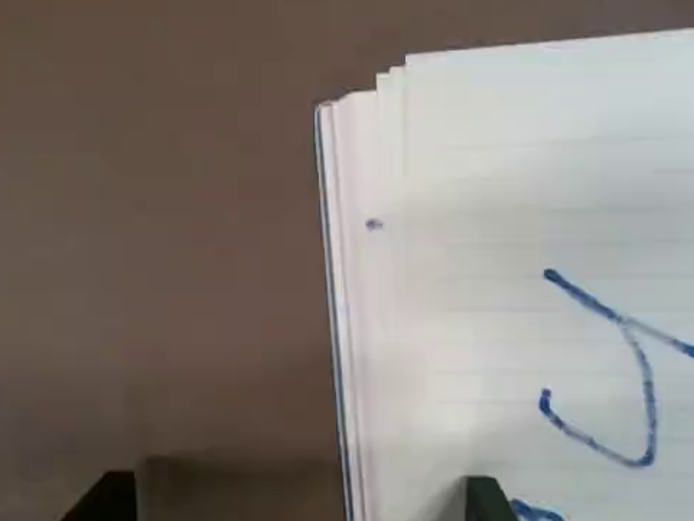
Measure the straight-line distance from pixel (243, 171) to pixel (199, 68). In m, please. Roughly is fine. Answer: Roughly 0.03 m
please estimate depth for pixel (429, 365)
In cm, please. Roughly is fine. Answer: Roughly 14 cm
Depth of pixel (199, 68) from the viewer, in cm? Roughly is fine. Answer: Roughly 15 cm
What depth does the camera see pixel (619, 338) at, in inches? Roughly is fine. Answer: Roughly 5 in
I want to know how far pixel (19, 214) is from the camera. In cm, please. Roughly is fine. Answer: Roughly 15 cm
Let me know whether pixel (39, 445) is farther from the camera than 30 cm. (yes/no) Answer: No
